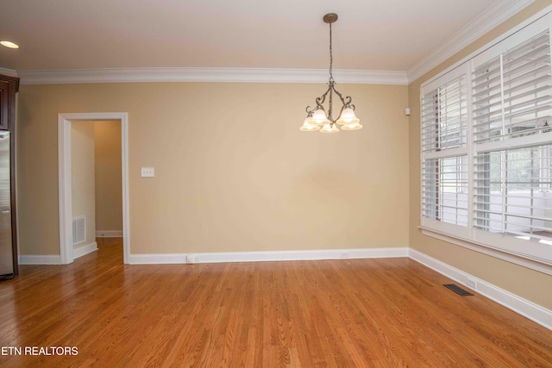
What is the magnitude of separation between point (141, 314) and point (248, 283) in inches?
43.9

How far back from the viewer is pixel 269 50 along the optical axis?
302 centimetres

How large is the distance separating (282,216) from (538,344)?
270 cm

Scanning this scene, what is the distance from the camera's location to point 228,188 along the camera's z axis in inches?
143

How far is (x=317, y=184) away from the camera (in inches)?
145

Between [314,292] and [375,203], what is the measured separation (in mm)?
1812

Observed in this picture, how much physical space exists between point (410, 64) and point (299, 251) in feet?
10.2

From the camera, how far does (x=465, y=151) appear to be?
2.72 meters

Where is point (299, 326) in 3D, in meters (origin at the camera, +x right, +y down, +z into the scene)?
(0.20, 1.17, 2.00)

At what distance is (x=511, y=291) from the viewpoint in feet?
7.38

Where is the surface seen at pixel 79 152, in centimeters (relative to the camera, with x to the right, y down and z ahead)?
(-322, -51, 399)

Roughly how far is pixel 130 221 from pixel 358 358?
11.0 ft

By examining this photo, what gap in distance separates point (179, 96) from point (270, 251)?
2653 mm

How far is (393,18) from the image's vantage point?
2443 millimetres

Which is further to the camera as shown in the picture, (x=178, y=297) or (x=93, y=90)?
(x=93, y=90)

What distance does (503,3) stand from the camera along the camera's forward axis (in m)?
2.22

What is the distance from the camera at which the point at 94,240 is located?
4.37 metres

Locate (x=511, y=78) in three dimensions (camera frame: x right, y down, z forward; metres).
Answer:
(2.12, -0.95, 2.19)

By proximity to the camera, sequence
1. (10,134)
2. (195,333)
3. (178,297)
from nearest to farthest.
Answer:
(195,333), (178,297), (10,134)

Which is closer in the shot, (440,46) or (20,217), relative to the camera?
(440,46)

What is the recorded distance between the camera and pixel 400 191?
3768 millimetres

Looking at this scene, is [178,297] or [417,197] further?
[417,197]

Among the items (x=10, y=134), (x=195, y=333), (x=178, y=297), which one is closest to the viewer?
(x=195, y=333)
